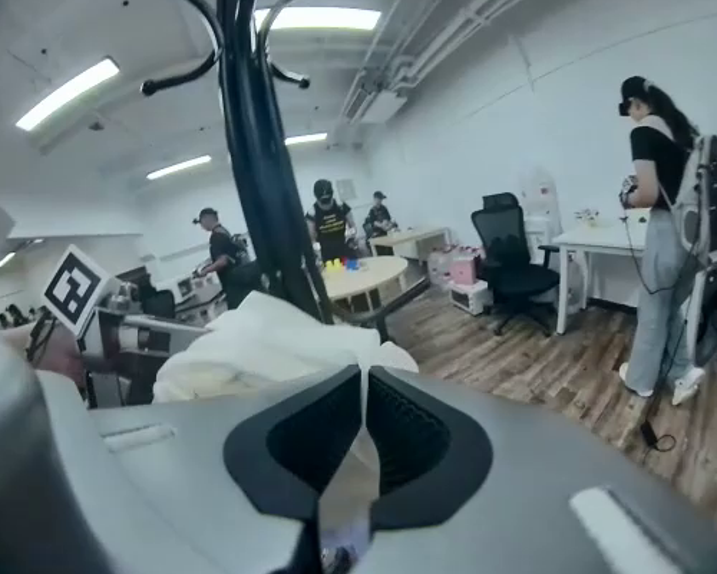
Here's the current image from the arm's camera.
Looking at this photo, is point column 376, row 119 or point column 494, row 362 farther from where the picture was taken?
point column 376, row 119
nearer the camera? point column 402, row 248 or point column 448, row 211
point column 448, row 211
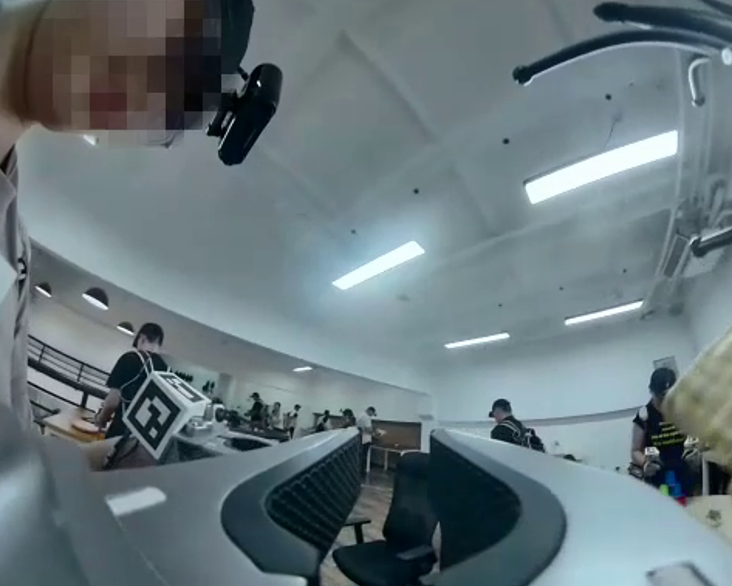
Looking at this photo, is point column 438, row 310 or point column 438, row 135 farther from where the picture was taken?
point column 438, row 310
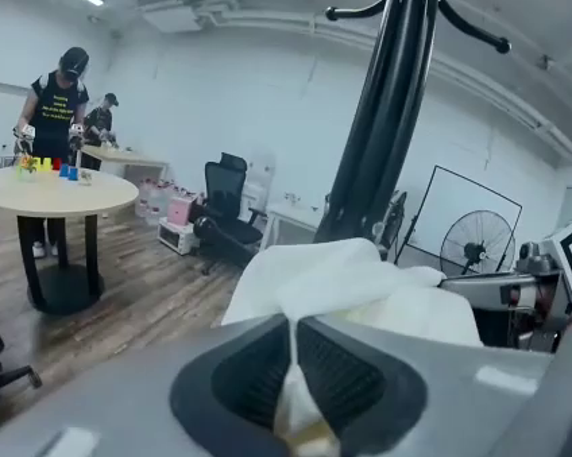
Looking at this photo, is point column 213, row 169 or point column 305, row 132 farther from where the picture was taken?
point column 305, row 132
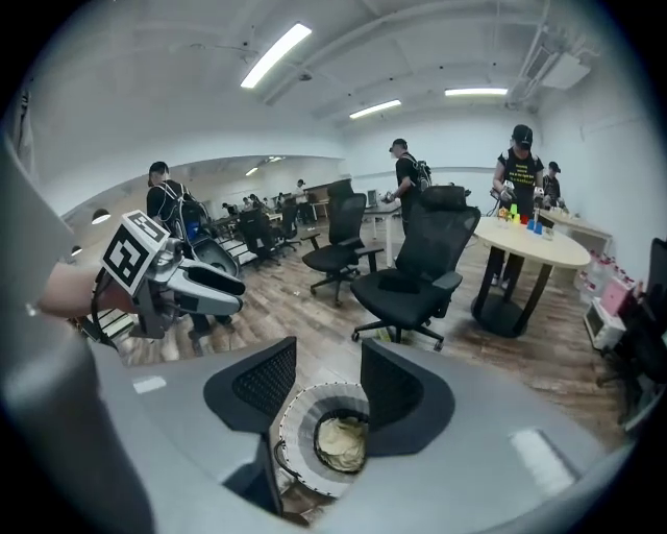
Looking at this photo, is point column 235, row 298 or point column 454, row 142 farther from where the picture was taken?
point column 454, row 142
